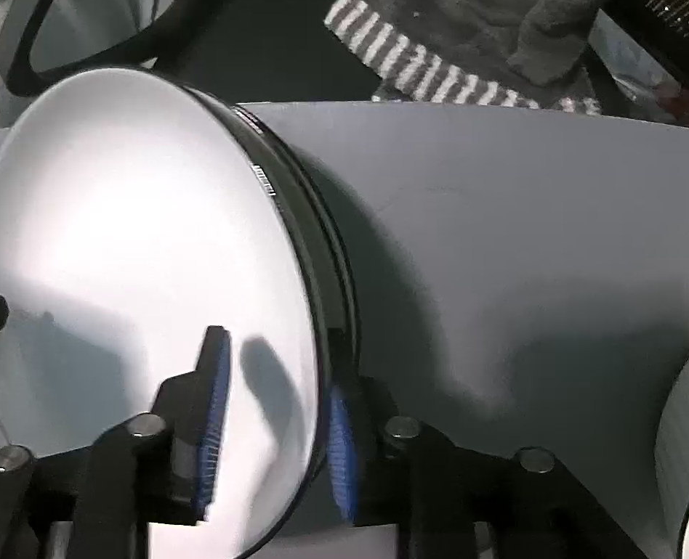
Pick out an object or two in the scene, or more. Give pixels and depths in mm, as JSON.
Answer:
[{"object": "plates", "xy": [118, 281], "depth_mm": 146}]

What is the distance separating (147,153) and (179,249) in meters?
0.033

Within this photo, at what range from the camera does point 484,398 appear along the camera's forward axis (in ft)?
0.501

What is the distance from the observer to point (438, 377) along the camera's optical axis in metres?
0.155

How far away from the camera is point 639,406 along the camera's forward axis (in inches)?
5.57

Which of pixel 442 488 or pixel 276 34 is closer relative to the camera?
pixel 442 488

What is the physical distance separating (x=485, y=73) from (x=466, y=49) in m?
0.025

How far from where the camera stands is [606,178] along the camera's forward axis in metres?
0.133

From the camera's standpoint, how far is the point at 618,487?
0.147m

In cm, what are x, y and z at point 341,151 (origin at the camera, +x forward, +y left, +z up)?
(14.9, 0.0, 4.4)

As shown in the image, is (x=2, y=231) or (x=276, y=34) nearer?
(x=2, y=231)

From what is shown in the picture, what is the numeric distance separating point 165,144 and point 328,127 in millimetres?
56

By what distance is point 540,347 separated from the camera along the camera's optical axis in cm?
14.6

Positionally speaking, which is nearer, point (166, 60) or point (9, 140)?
point (9, 140)

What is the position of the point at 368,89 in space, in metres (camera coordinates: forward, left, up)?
(0.342, -0.023, 0.153)

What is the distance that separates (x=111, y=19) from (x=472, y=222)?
93.3 centimetres

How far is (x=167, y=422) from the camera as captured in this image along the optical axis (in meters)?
0.075

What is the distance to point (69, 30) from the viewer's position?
626 millimetres
